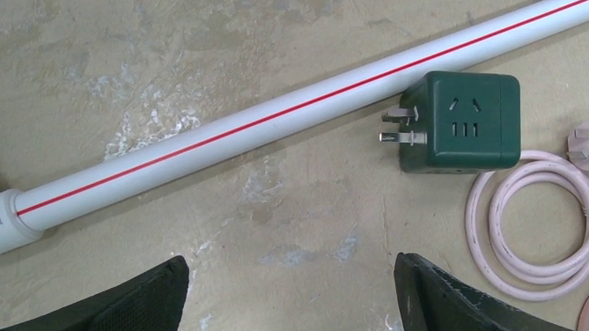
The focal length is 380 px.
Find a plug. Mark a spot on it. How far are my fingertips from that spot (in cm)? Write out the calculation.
Where the fingertips would meet: at (297, 260), depth ≈ 14.8 cm
Plug: at (458, 136), depth ≈ 21.5 cm
Forward = object depth − fingertip depth = 21.5 − 14.8 = 6.7 cm
Right of the fingertips ≈ 8.8 cm
Down from the fingertips ≈ -5.9 cm
Distance = √(forward² + right² + down²) = √(6.7² + 8.8² + (-5.9)²) = 12.5 cm
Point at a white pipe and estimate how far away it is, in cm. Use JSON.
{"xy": [87, 190], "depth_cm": 22.0}
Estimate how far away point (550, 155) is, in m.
0.27
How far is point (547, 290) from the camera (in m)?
0.28
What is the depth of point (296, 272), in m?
0.26
